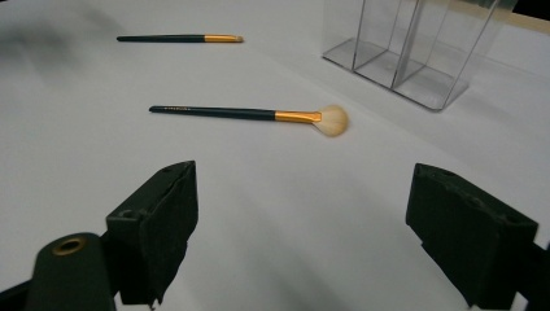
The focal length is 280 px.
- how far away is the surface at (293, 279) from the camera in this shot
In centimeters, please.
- 14.3 centimeters
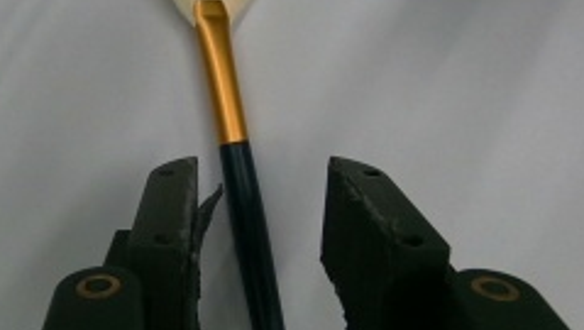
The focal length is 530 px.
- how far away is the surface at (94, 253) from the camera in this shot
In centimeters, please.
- 12.1 centimeters
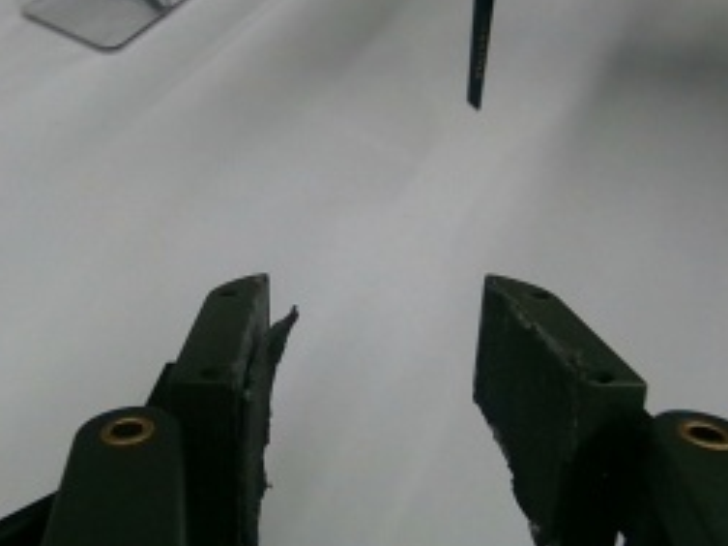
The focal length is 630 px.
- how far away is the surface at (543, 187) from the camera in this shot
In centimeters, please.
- 26.8 centimeters
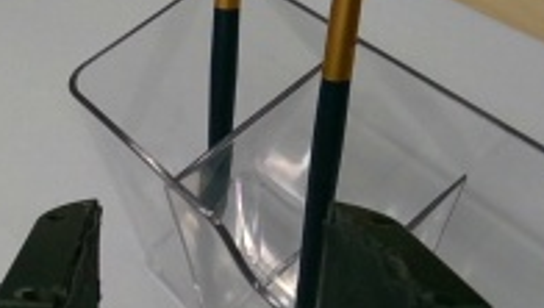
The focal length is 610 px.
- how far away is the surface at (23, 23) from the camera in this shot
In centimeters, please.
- 32.3 centimeters
